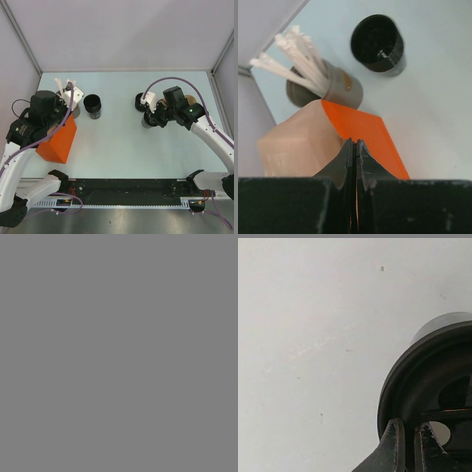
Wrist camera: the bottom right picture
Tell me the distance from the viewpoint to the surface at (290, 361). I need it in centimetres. Around 33.9 cm.
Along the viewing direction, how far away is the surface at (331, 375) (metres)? About 0.336 m.
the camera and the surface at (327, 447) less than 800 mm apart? Yes
